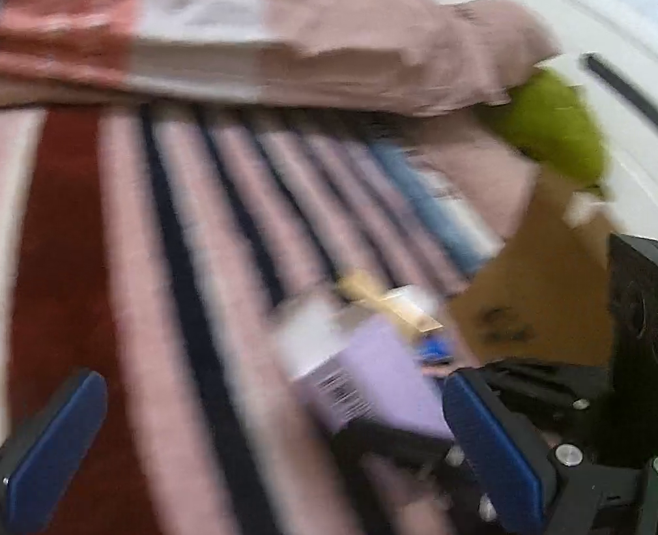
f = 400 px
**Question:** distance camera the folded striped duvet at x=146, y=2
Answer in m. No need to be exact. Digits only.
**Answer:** 0.34

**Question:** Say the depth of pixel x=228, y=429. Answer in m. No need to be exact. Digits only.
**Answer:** 0.21

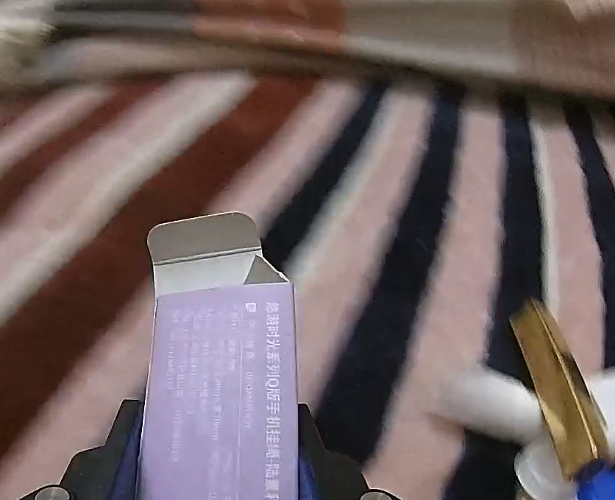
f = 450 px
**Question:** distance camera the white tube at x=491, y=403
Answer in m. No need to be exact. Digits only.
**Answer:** 0.17

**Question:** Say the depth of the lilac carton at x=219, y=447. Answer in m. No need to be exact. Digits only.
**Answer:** 0.10

